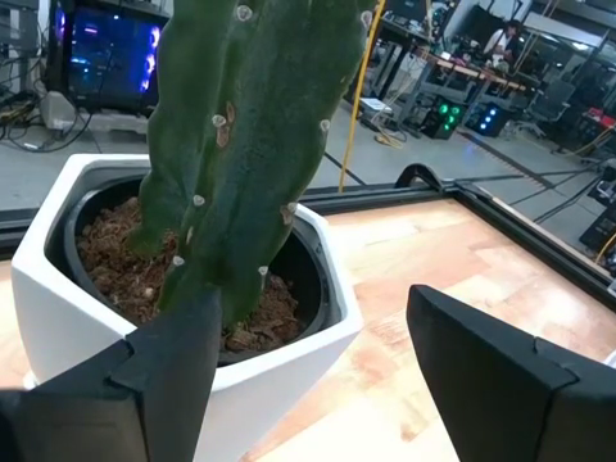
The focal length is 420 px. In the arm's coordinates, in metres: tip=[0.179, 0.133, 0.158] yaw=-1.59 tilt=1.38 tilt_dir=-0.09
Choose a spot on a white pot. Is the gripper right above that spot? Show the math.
White pot: at (265, 393)
Going straight down, the gripper lands: below the picture
Offset right in the picture ≈ 0.006 m
Offset up in the picture ≈ 0.016 m
Picture right, in the arm's axes = (cos(yaw), sin(yaw)) = (cos(-1.59), sin(-1.59)) = (-0.019, -1.000)
Picture up, in the arm's axes = (-sin(yaw), cos(yaw)) = (1.000, -0.019)
Move = offset right × picture right + offset up × picture up = 0.006 × (-0.019, -1.000) + 0.016 × (1.000, -0.019) = (0.016, -0.006) m
New position = tip + move = (0.179, 0.133) + (0.016, -0.006) = (0.195, 0.127) m
Distance to move = √(0.016² + (-0.006)²) = 0.017 m
Lined up (within 0.02 m)? 0.017 < 0.02, so yes
